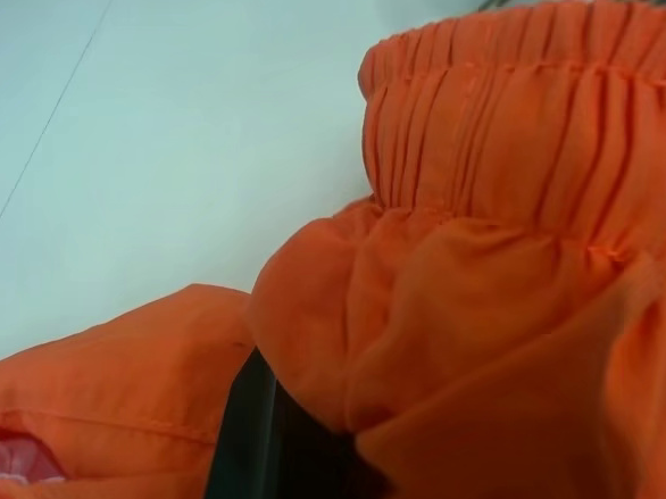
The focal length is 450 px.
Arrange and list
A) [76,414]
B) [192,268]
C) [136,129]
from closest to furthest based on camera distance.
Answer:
[76,414] < [192,268] < [136,129]

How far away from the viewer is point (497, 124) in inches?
2.63

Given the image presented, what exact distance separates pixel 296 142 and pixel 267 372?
8.19 inches

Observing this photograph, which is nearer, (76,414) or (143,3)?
(76,414)

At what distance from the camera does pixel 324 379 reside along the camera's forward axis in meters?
0.065

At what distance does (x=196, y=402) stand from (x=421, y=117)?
7.6cm

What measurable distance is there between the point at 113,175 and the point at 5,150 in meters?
0.105

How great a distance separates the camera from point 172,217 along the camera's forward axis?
0.802ft

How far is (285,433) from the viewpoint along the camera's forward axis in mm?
62

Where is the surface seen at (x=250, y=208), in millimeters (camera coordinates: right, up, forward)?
(-43, 22, 237)

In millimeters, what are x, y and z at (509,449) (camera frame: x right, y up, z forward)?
(26, -29, 65)

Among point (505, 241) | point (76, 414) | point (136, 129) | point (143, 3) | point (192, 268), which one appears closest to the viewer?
point (505, 241)

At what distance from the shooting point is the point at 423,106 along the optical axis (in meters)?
0.072

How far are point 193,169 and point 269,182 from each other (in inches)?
2.03

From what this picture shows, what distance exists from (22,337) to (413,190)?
22.7 cm

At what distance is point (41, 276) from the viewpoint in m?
0.239

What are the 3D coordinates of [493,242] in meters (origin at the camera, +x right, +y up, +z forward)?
(0.023, 0.001, 0.064)

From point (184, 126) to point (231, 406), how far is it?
25.7 cm

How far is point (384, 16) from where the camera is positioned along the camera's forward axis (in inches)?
12.49

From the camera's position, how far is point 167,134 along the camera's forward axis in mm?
287

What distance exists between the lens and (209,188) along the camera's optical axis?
0.827 feet

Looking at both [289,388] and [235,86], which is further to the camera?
[235,86]
